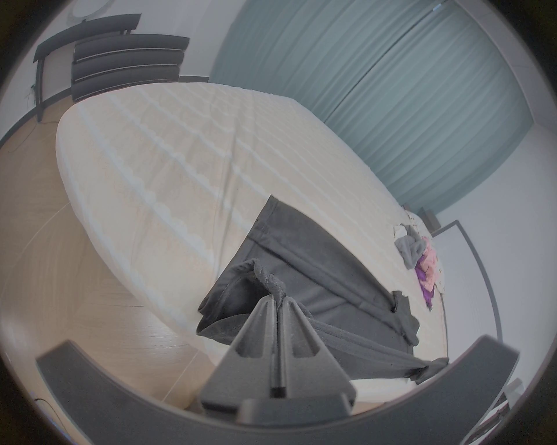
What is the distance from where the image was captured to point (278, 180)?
30.0cm

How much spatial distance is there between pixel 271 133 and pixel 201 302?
0.447m

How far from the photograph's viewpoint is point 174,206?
161 mm

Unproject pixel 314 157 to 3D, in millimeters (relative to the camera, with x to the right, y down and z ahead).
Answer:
(122, -220, 478)

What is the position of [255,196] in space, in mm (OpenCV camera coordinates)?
(-36, -43, 244)

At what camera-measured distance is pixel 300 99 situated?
126.4cm

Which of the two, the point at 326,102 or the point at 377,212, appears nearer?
the point at 377,212

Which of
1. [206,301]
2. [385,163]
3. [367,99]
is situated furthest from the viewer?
[385,163]

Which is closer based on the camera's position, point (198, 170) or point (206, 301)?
point (206, 301)

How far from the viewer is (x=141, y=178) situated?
0.148 meters

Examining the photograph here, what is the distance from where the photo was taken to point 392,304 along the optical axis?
294 millimetres

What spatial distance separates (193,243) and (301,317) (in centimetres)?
14.1

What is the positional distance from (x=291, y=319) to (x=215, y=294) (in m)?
0.097

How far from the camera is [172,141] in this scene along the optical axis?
200 mm

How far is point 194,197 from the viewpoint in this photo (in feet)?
0.598

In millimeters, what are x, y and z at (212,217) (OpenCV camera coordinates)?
(-84, -7, 183)

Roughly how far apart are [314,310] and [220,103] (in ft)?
1.786

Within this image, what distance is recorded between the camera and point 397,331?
252 mm

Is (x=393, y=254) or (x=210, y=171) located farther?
(x=393, y=254)

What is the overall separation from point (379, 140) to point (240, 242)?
169.8 cm

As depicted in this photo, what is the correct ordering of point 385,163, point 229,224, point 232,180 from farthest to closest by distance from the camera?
point 385,163 > point 232,180 > point 229,224

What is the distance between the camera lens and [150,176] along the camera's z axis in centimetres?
15.7

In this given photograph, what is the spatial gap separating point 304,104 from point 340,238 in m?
1.584
